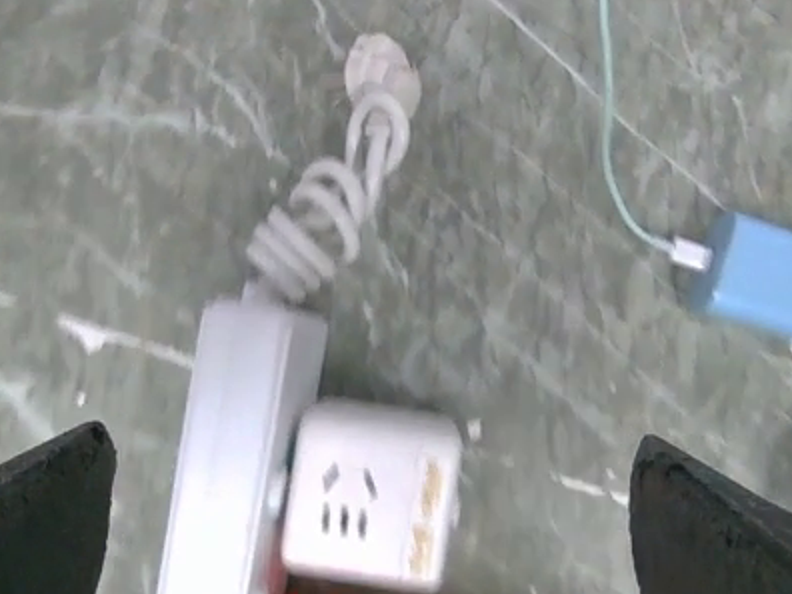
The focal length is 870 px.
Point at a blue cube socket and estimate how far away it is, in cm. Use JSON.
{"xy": [761, 285], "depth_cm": 34.0}
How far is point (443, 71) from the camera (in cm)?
35.8
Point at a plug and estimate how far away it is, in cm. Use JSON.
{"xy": [377, 455], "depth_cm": 29.9}
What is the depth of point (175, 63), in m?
0.35
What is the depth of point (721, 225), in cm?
34.8
